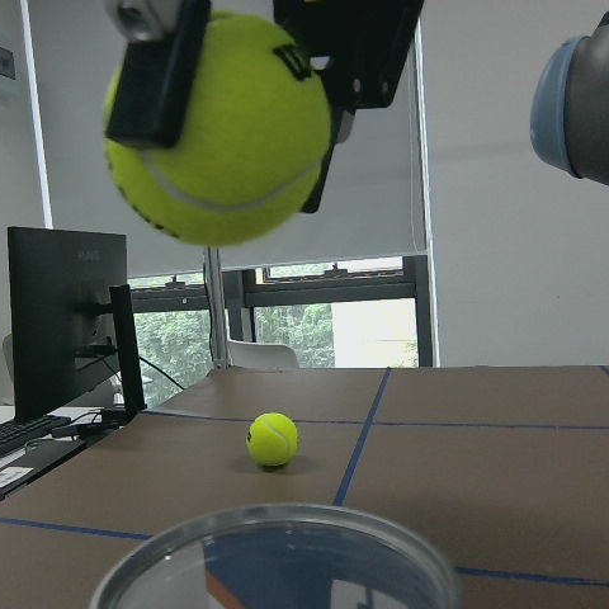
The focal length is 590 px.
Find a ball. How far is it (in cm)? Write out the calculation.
Location: (240, 171)
Edge pixels: (157, 227), (305, 53)
Size in the image = sqrt((305 - 157)**2 + (227 - 53)**2) = 228 px
Physical size ~ 7.5 cm
Distance = focal length * physical size / size in the image = 590 * 7.5 / 228 = 19.4 cm
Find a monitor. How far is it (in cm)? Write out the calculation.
Location: (74, 335)
Edge pixels: (72, 231), (78, 396)
Size in the image = sqrt((78 - 72)**2 + (396 - 231)**2) = 165 px
Physical size ~ 31.2 cm
Distance = focal length * physical size / size in the image = 590 * 31.2 / 165 = 111.6 cm
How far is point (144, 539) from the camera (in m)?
0.592
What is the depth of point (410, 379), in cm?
114.5
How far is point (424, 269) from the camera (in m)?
2.453
